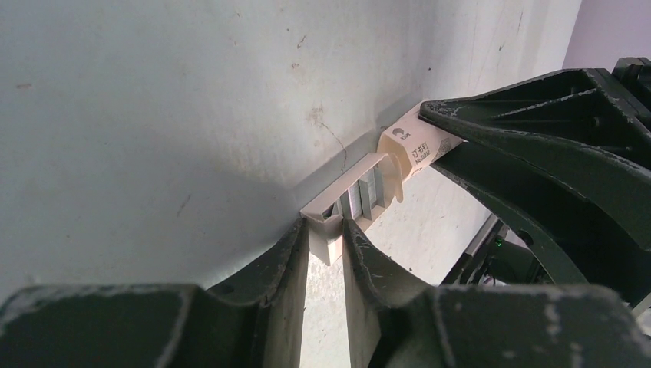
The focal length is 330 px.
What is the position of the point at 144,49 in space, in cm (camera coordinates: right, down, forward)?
(-4.6, -3.4, 8.2)

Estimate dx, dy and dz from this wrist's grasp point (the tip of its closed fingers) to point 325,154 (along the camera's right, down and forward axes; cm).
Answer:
(0.1, -3.2, 0.1)

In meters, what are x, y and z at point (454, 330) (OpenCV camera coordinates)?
(0.012, 0.014, 0.031)

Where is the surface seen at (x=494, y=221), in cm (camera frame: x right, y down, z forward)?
(26.1, 5.6, 51.1)

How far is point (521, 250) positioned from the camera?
48.8 cm

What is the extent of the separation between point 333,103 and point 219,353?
0.12 meters

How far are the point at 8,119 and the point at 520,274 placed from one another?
1.817 feet

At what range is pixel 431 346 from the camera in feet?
0.11

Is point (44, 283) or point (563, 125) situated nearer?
point (44, 283)

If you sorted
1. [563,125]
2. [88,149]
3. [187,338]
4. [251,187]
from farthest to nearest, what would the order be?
[563,125]
[251,187]
[88,149]
[187,338]

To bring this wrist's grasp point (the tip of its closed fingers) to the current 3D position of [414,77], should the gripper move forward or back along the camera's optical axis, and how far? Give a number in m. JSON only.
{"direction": "forward", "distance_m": 0.040}

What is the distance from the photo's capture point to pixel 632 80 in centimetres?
15.1

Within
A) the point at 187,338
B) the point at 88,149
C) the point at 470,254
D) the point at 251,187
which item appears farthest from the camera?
the point at 470,254

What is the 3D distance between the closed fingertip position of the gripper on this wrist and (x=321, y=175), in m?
0.02

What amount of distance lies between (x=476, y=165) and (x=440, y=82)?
0.07 metres

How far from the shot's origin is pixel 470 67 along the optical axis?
0.25 m

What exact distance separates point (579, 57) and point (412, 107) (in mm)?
582

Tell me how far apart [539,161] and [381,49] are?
0.09 metres

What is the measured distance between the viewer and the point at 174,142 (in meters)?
0.10

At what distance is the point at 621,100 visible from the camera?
0.14 meters

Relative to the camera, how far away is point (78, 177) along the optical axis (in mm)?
80

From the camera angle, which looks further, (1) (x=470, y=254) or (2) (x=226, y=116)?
(1) (x=470, y=254)

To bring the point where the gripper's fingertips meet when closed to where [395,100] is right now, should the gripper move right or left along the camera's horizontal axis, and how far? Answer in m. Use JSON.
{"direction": "right", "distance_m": 0.039}

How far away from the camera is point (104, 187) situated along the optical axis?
0.09m

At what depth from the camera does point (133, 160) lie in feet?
0.29

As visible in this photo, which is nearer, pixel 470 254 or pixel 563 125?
pixel 563 125

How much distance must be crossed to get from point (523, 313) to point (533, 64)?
1.506ft
